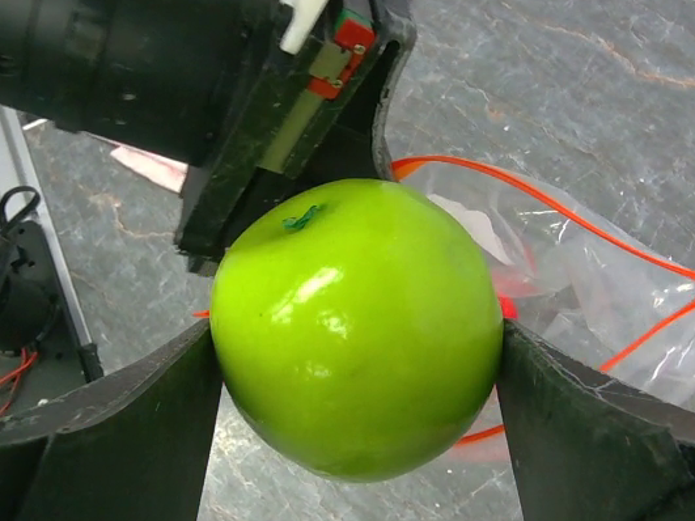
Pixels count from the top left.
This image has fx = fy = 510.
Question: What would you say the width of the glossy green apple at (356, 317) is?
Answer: 7.0 centimeters.

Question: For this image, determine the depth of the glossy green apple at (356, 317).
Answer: 10.9 centimeters.

